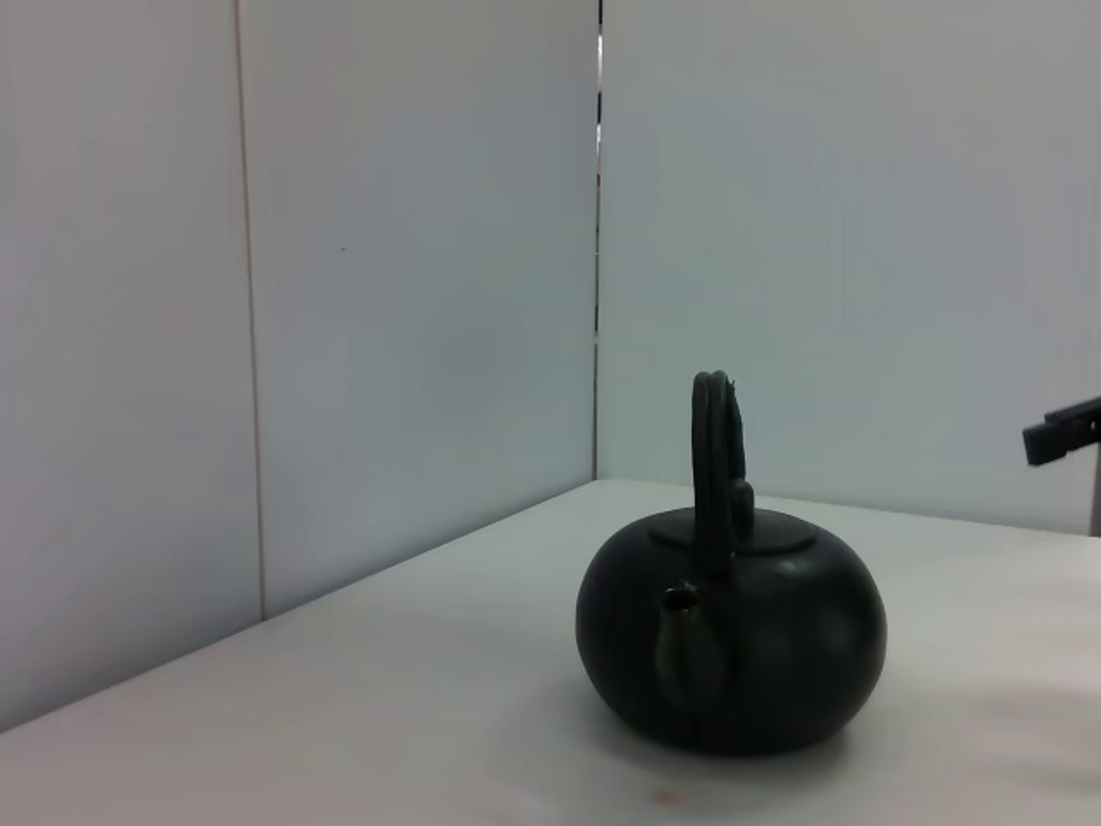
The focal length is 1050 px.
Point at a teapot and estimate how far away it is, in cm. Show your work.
Position in the image: (731, 646)
Edge pixels: (592, 681), (808, 523)
Span in pixels = √((808 − 592)² + (681 − 523)²) = 268 px
Physical span ≈ 11.5 cm
Distance from the camera = focal length × physical span ÷ span in pixels = 1050 × 11.5 ÷ 268 = 45.1 cm
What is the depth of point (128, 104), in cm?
51.2
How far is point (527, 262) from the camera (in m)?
0.832
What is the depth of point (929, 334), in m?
0.810
